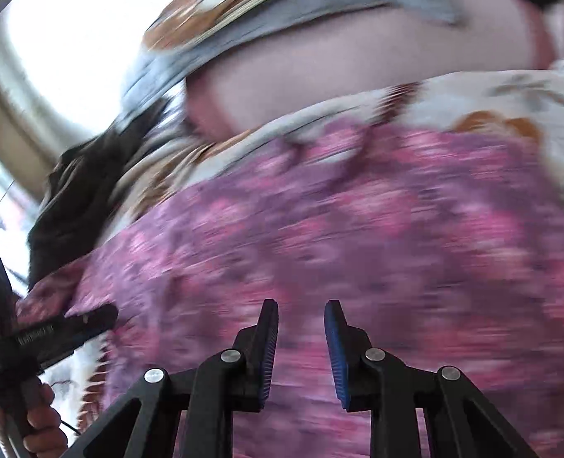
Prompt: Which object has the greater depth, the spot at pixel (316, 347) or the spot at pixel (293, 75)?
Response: the spot at pixel (293, 75)

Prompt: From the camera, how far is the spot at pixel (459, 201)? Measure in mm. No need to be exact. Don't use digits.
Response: one hundred fifty-six millimetres

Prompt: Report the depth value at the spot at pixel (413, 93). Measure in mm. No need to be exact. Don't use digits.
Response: two hundred seventy-six millimetres

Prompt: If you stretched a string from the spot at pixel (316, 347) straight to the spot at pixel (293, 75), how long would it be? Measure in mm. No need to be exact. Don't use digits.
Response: three hundred eighty-six millimetres

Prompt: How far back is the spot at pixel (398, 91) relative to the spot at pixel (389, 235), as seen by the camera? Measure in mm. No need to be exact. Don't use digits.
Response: one hundred eighteen millimetres

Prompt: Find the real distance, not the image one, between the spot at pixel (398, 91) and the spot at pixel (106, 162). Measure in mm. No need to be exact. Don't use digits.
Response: five hundred sixty millimetres

